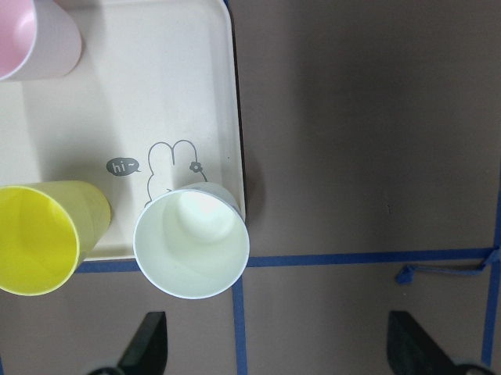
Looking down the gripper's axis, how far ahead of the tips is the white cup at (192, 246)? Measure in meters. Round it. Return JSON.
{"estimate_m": 0.15}
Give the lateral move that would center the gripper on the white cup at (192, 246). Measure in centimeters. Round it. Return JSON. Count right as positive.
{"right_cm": -7}
